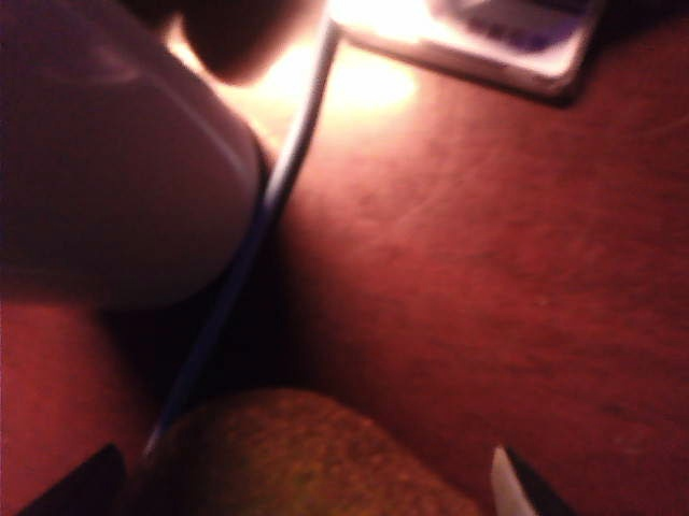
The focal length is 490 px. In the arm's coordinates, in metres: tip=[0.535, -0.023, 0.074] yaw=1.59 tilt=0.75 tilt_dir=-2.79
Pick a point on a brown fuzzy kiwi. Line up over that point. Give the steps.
Brown fuzzy kiwi: pixel (312, 457)
Spot straight below the gripper: (325, 444)
Error right in the image ≈ -0.003 m
Error up in the image ≈ -0.003 m
Image right, in the arm's axes = (cos(yaw), sin(yaw)) = (cos(1.59), sin(1.59)) = (-0.019, 1.000)
Image up, in the arm's axes = (-sin(yaw), cos(yaw)) = (-1.000, -0.019)
Move = error right × image right + error up × image up = -0.003 × (-0.019, 1.000) + (-0.003) × (-1.000, -0.019) = (0.003, -0.003) m
Goal = tip + move = (0.535, -0.023) + (0.003, -0.003) = (0.538, -0.026) m
Distance to move = √(0.003² + (-0.003)²) = 0.004 m
Lined up already (within 0.02 m)? 0.004 < 0.02, so yes
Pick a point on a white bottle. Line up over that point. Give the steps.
White bottle: pixel (108, 162)
Spot straight below the gripper: (325, 444)
Error right in the image ≈ -0.023 m
Error up in the image ≈ 0.048 m
Image right, in the arm's axes = (cos(yaw), sin(yaw)) = (cos(1.59), sin(1.59)) = (-0.019, 1.000)
Image up, in the arm's axes = (-sin(yaw), cos(yaw)) = (-1.000, -0.019)
Move = error right × image right + error up × image up = -0.023 × (-0.019, 1.000) + 0.048 × (-1.000, -0.019) = (-0.048, -0.024) m
Goal = tip + move = (0.535, -0.023) + (-0.048, -0.024) = (0.487, -0.047) m
Distance to move = √((-0.048)² + (-0.024)²) = 0.054 m
Lined up already (within 0.02 m)? 0.054 ≥ 0.02, so no
